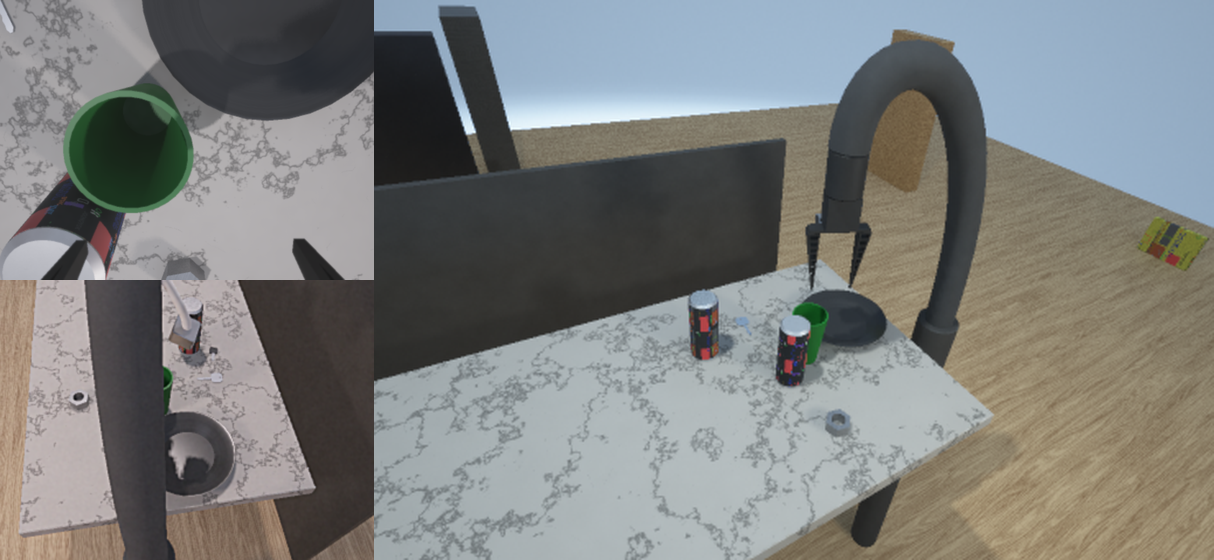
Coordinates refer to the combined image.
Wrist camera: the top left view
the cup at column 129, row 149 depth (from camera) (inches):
9
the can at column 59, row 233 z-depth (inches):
6
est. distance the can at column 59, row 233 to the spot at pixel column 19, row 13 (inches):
7
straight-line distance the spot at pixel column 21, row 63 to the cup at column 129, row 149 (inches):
5
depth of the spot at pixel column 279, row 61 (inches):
10
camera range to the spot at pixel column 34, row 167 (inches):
11
